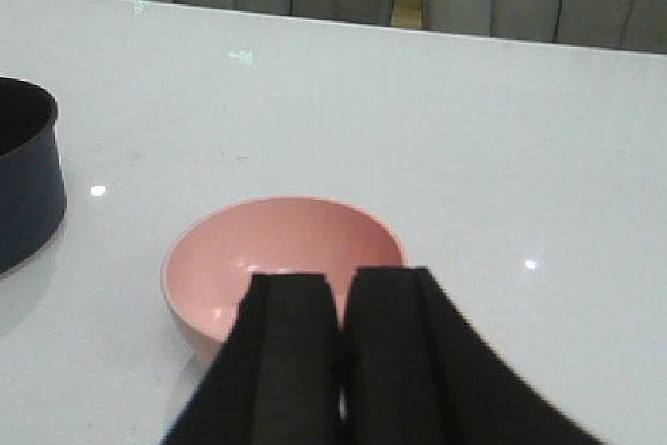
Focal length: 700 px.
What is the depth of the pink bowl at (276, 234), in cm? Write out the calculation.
True size ≈ 13.4 cm
Edges: (168, 301), (385, 227)
Apparent size = sqrt((385 - 168)^2 + (301 - 227)^2) = 229 px
Depth = focal length * true size / apparent size = 700 * 13.4 / 229 = 41.0 cm
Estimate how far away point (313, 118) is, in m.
0.68
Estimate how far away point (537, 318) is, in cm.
43.4
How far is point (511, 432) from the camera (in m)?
0.07
